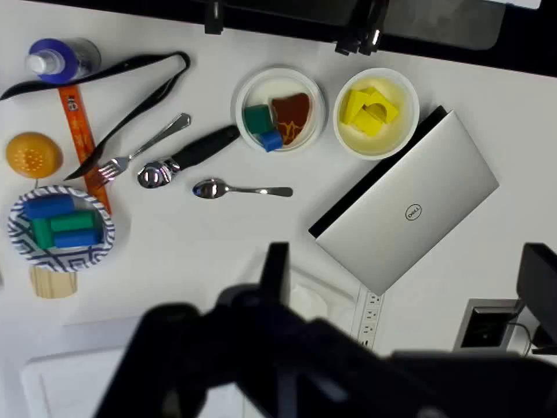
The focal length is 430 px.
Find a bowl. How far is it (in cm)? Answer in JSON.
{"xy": [58, 262], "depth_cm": 70.1}
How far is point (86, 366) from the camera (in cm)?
76.1
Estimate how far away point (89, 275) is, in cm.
76.1
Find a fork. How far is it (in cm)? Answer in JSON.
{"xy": [152, 141], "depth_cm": 68.9}
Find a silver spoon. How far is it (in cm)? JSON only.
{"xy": [242, 190], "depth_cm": 77.2}
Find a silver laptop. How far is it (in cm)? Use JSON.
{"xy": [408, 204], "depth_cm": 81.2}
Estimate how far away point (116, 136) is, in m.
0.679
